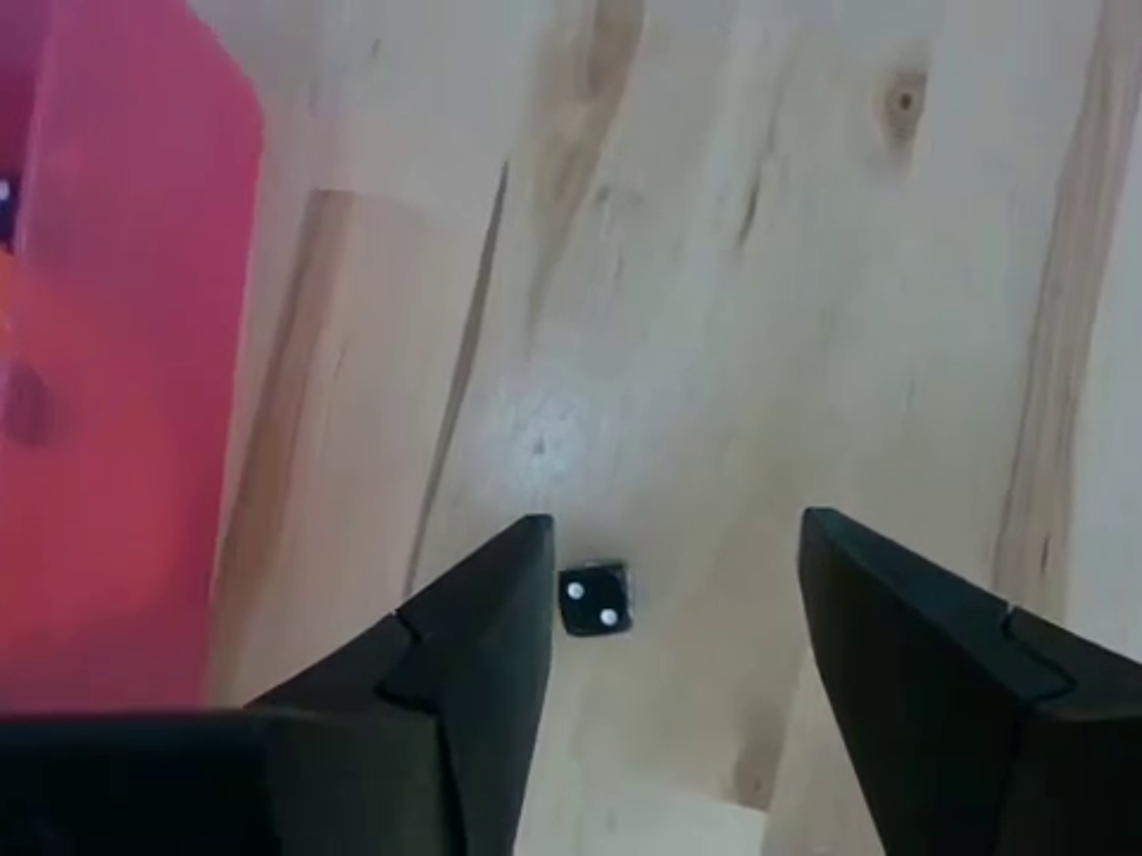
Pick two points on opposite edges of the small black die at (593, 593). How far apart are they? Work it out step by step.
Physical size: about 1.4 cm
Endpoints: (591, 565), (597, 636)
Apparent size = sqrt((597 - 591)^2 + (636 - 565)^2) = 71 px
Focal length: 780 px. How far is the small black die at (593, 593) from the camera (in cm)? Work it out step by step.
Distance = focal length * physical size / apparent size = 780 * 1.4 / 71 = 15.4 cm
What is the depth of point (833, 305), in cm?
16.7
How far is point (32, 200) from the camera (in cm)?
11.1
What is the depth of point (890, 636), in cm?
7.8
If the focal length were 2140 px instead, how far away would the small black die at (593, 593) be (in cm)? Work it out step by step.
Distance = focal length * physical size / apparent size = 2140 * 1.4 / 71 = 42.2 cm
